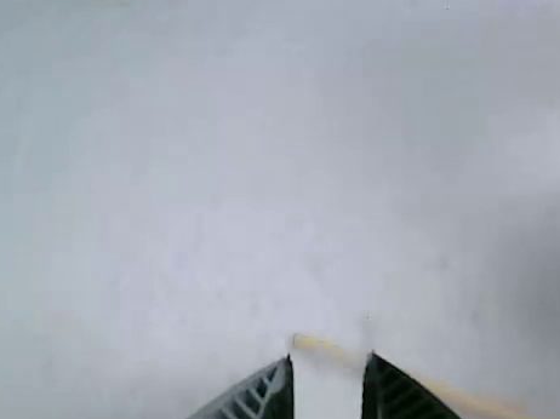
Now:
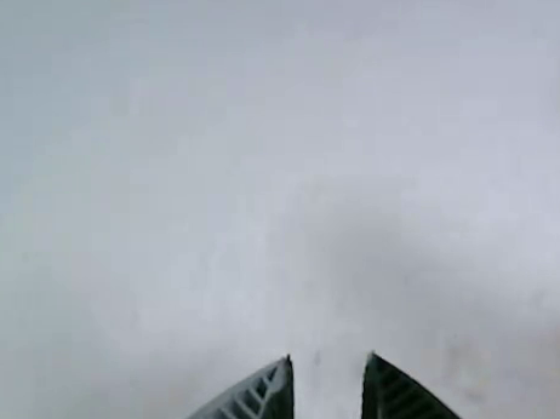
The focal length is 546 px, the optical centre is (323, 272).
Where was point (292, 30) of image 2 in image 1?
[177, 41]
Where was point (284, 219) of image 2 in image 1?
[189, 231]
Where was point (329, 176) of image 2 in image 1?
[228, 180]
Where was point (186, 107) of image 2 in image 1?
[78, 135]
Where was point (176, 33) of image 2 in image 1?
[60, 62]
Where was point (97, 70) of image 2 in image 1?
out of view
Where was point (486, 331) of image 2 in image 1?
[397, 305]
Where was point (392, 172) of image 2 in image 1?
[290, 166]
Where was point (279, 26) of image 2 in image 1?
[163, 38]
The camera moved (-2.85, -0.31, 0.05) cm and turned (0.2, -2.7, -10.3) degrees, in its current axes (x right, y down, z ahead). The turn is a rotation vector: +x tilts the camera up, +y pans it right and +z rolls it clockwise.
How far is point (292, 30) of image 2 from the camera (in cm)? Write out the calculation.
In image 1: (177, 41)
Lens distortion: small
Corrected for the turn = (177, 41) rotated by (-0.2, 2.7, 10.3) degrees = (247, 26)
Parallax in x = 247 - 292 = -45 px
Pixels from centre = 247 - 323 = -76 px
Depth = (focal length * move right - pixels from centre * move ahead) / parallax = (546 * (-2.85) - (-76) * 0.05) / (-45) = (-1556.1 - (-3.8)) / (-45) = -1552.3 / (-45) = 34.5 cm
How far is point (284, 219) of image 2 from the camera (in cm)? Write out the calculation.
In image 1: (189, 231)
Lens distortion: small
Corrected for the turn = (189, 231) rotated by (-0.2, 2.7, 10.3) degrees = (225, 213)
Parallax in x = 225 - 284 = -59 px
Pixels from centre = 225 - 323 = -98 px
Depth = (focal length * move right - pixels from centre * move ahead) / parallax = (546 * (-2.85) - (-98) * 0.05) / (-59) = (-1556.1 - (-4.9)) / (-59) = -1551.2 / (-59) = 26.3 cm
